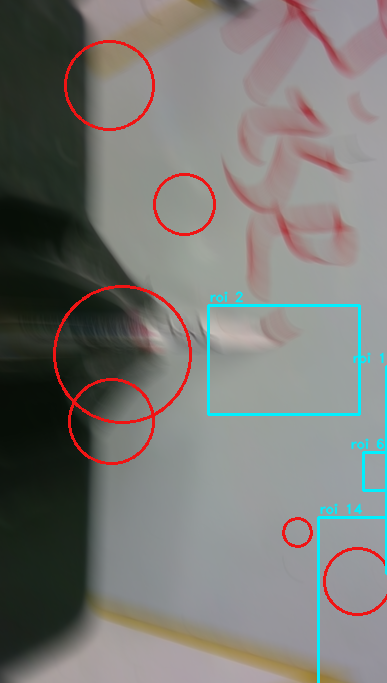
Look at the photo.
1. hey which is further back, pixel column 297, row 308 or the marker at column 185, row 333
Pixel column 297, row 308
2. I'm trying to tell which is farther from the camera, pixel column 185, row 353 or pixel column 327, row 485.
Pixel column 185, row 353
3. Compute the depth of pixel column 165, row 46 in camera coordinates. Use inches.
7.5 inches
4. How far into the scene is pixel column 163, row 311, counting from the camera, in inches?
7.7 inches
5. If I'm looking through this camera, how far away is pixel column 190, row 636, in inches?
7.9 inches
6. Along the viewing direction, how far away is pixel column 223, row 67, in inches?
7.0 inches
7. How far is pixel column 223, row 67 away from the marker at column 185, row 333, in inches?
5.6 inches
